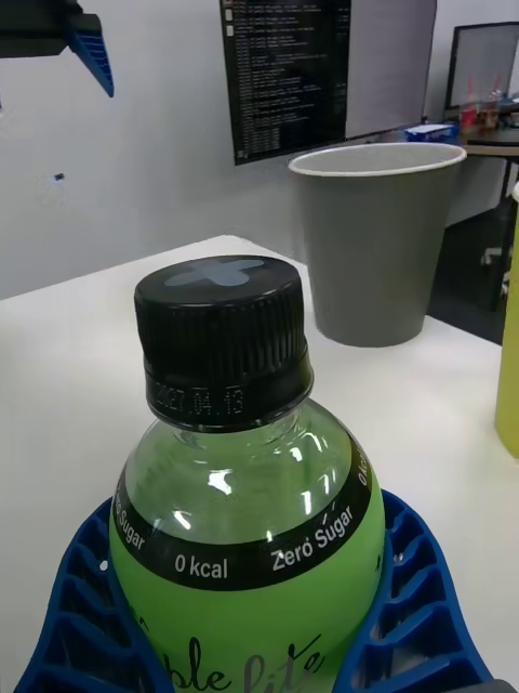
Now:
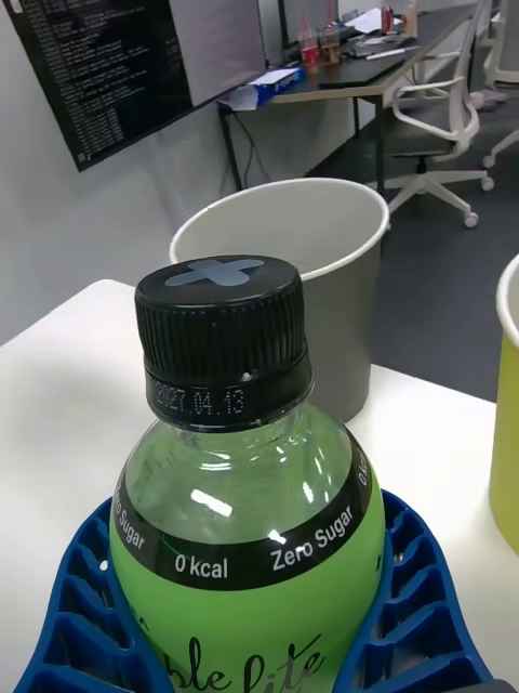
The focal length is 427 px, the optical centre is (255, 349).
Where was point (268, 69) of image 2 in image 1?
[423, 123]
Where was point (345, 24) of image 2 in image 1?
[513, 100]
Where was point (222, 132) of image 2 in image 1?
hidden
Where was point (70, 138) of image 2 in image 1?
[238, 143]
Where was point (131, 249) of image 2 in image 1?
hidden
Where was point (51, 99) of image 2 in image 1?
[233, 110]
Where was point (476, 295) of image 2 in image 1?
out of view
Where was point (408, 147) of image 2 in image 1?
out of view
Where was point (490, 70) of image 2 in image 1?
out of view
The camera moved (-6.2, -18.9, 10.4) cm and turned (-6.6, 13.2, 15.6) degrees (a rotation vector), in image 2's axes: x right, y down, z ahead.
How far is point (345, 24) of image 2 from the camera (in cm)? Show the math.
In image 1: (513, 100)
Lens distortion: too large to triangulate
Depth by eye: about 262.3 cm
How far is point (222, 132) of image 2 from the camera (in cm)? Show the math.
In image 1: hidden, so can't triangulate
Depth by eye: about 217.6 cm
